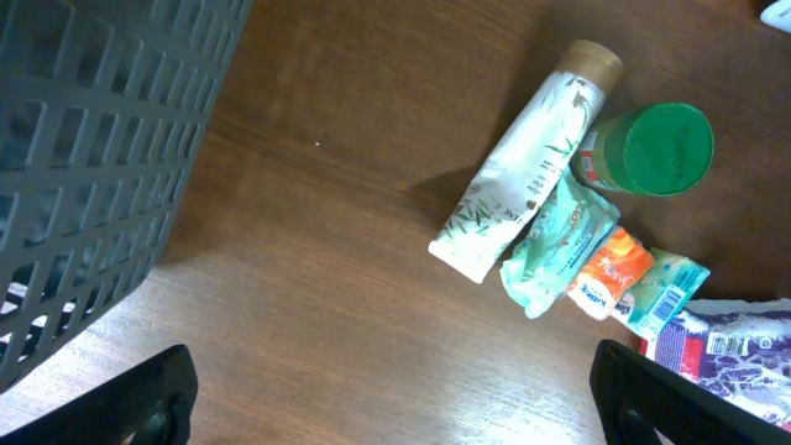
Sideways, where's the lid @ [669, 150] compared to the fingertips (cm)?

Right by 19.3 centimetres

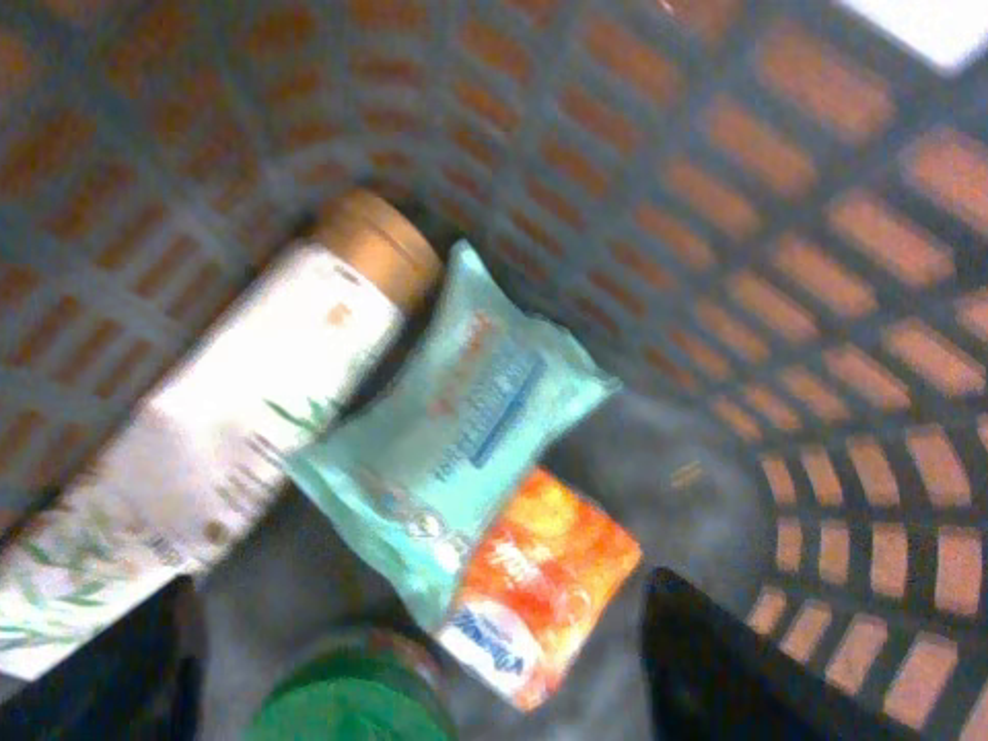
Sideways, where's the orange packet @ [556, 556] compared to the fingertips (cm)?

Right by 4.8 centimetres

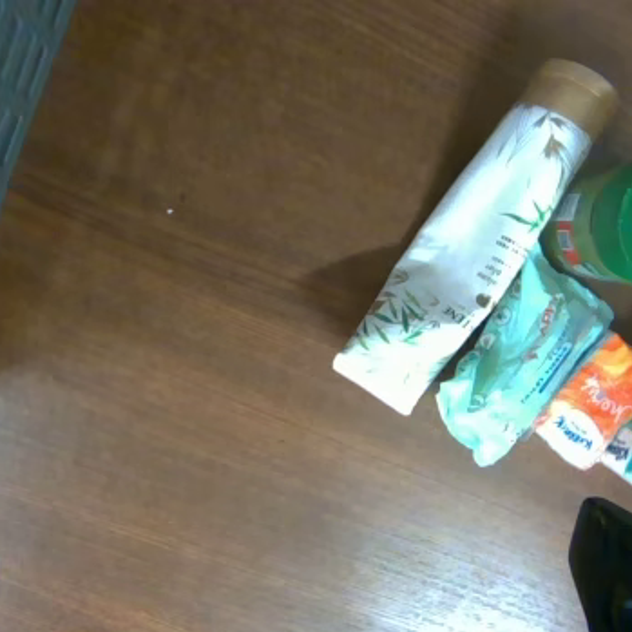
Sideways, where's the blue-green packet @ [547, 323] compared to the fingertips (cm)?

Right by 14.7 centimetres

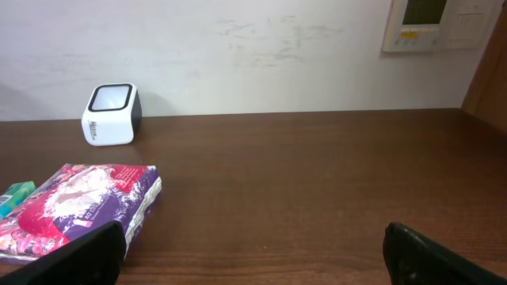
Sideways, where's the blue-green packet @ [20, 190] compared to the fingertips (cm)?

Left by 27.6 centimetres

